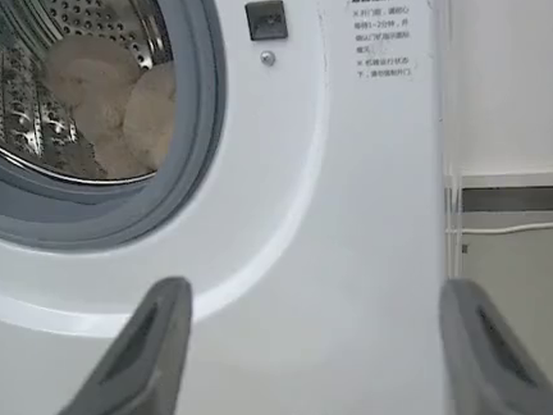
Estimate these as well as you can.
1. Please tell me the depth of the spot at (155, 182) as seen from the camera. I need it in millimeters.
roughly 455 mm
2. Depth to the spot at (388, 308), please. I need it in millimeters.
roughly 442 mm
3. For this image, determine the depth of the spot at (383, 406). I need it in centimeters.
roughly 50.3 cm
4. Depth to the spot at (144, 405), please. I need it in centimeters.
roughly 8.2 cm
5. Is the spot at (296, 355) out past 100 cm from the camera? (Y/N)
N
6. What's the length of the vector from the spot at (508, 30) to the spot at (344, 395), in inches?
roughly 22.2 in
